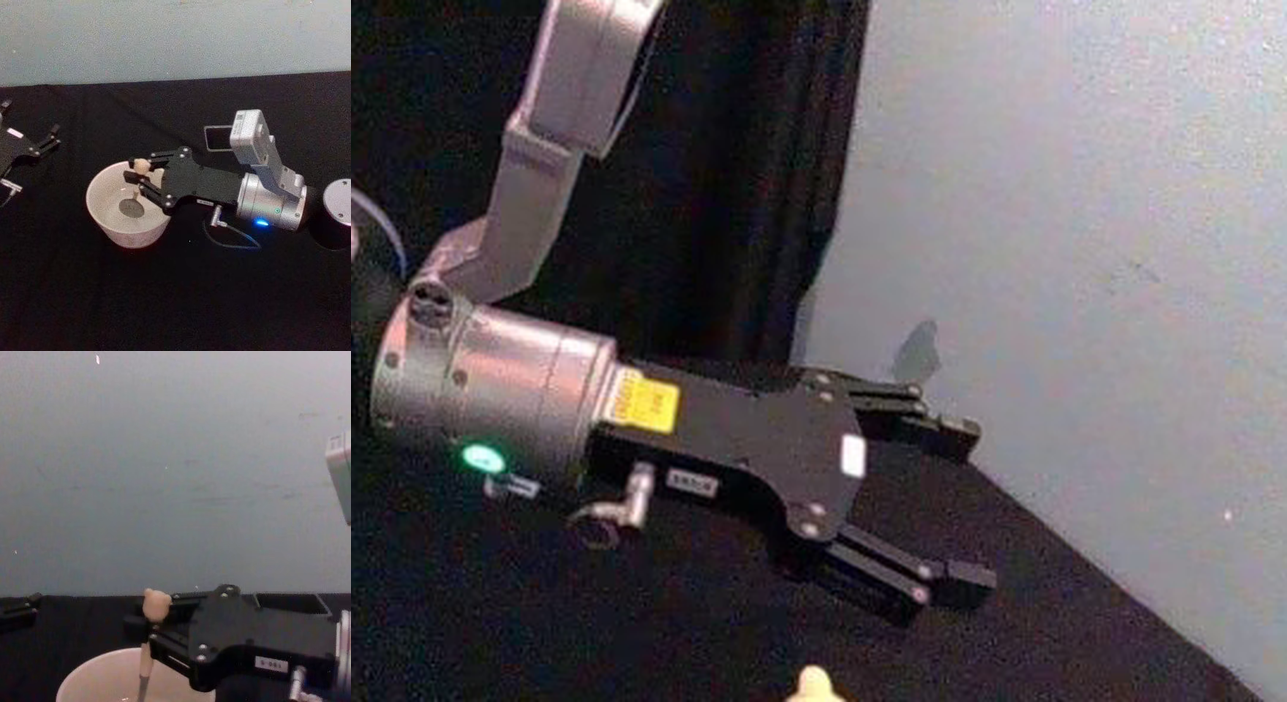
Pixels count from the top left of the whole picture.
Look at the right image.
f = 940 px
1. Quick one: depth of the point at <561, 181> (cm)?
26.4 cm or so.
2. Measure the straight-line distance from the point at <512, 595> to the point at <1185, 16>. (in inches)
About 19.8 in, straight-line.
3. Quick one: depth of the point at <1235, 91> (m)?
Looks like 0.548 m.
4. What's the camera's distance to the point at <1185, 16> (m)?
0.584 m, roughly.
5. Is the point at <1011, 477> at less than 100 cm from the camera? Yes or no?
Yes.
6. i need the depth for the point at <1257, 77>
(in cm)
53.7 cm or so.
